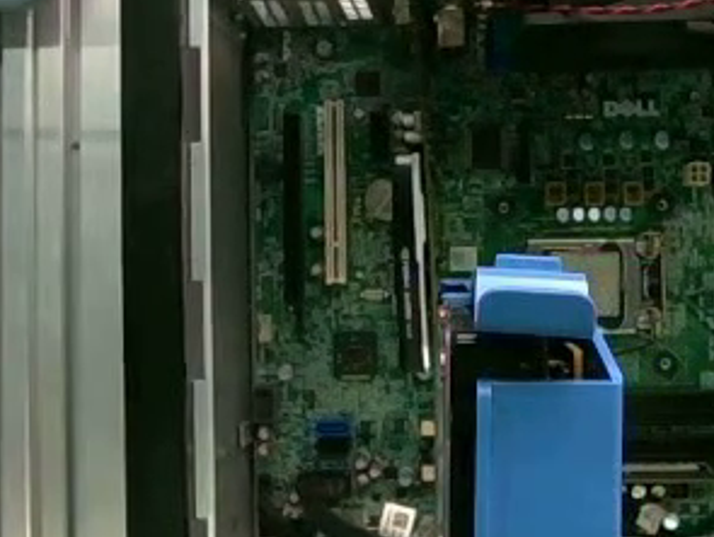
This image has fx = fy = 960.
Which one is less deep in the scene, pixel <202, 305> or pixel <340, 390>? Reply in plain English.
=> Between pixel <202, 305> and pixel <340, 390>, the one more in the foreground is pixel <202, 305>.
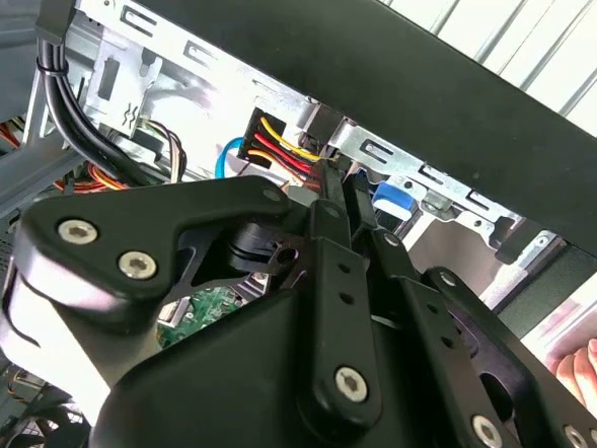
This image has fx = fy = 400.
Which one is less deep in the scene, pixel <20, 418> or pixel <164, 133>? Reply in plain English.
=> Between pixel <20, 418> and pixel <164, 133>, the one more in the foreground is pixel <164, 133>.
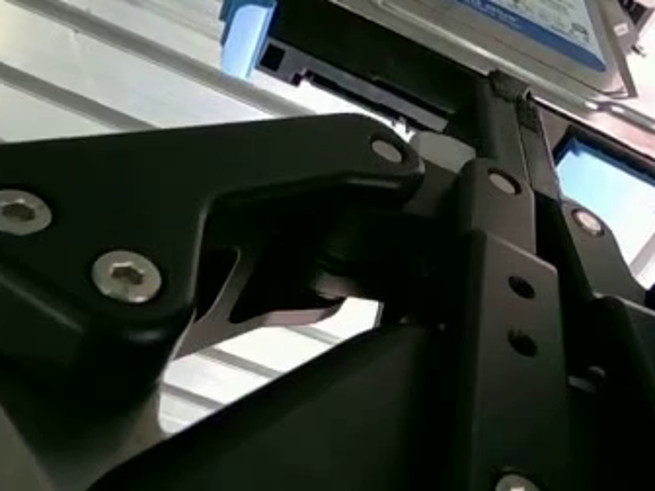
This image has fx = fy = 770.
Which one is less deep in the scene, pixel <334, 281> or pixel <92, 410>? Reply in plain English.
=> Between pixel <334, 281> and pixel <92, 410>, the one more in the foreground is pixel <92, 410>.
